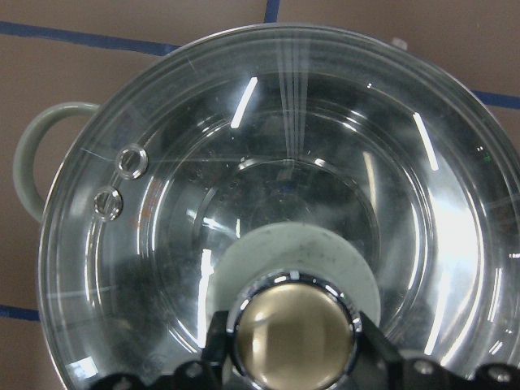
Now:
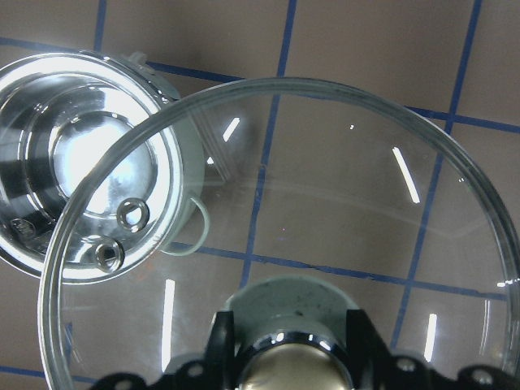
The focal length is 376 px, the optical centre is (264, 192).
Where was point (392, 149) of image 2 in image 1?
out of view
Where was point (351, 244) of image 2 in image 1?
out of view
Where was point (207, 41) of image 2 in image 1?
[444, 37]
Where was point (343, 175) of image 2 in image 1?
out of view
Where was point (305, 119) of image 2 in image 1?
out of view
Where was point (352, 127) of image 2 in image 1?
out of view
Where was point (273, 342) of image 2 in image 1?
moved
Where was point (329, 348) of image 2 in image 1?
moved
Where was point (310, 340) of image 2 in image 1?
moved
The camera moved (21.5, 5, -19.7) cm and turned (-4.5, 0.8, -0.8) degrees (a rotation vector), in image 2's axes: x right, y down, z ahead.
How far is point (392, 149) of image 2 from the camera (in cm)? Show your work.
Match in image 1: out of view, so can't triangulate
Depth by eye ~ 46.7 cm
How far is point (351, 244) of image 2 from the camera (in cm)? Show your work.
Match in image 1: out of view, so can't triangulate
Depth by eye ~ 53.1 cm
